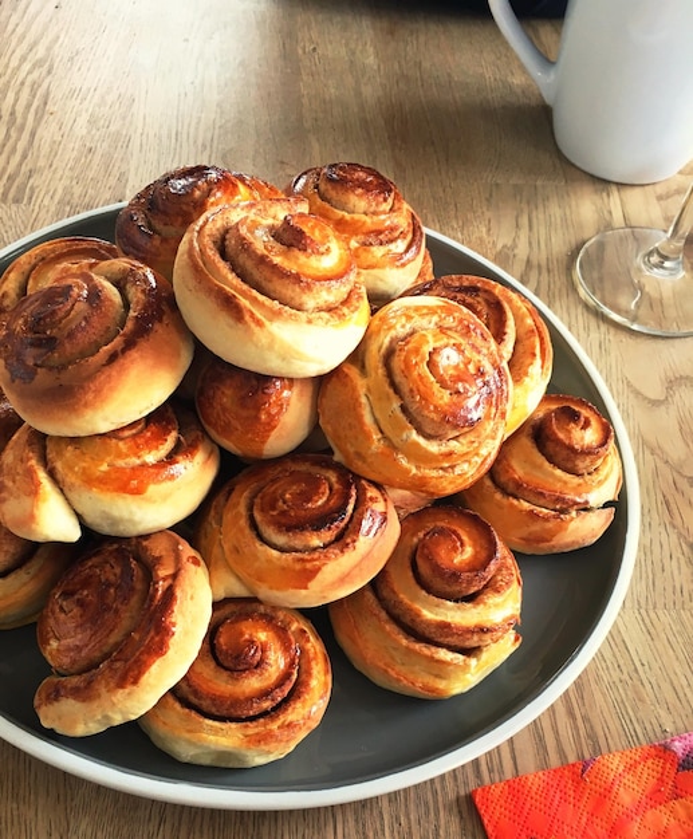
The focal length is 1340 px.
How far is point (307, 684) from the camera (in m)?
0.567
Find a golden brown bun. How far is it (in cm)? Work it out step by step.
Location: (300, 531)
Opposite edges: (207, 535), (398, 526)
Size in pixels = √((398 - 207)² + (535 - 526)²) = 191 px
True size ≈ 8.2 cm
Depth = focal length × true size / size in pixels = 1340 × 8.2 / 191 = 57.5 cm
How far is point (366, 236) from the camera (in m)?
0.649
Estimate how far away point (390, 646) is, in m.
0.582
